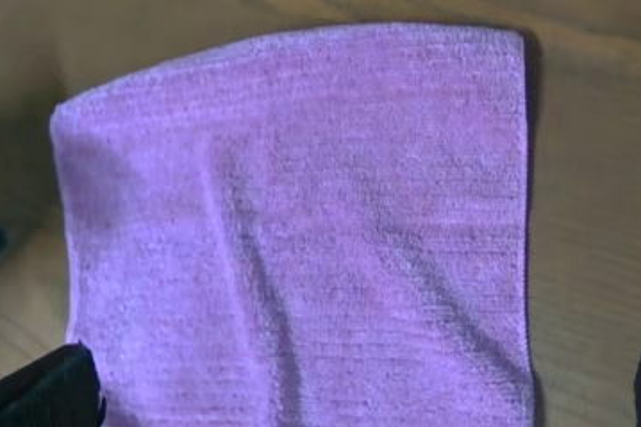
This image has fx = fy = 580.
The gap between the jaw tips and the purple cloth at pixel column 295, row 168 is about 25.1 centimetres.
